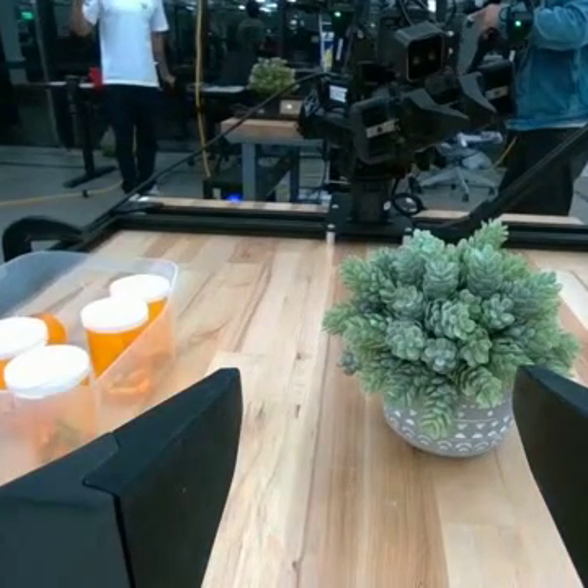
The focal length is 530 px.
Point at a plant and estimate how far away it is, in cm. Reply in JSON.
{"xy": [446, 320], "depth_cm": 28.9}
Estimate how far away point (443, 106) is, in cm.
53.4
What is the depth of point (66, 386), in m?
0.303
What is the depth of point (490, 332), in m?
0.297
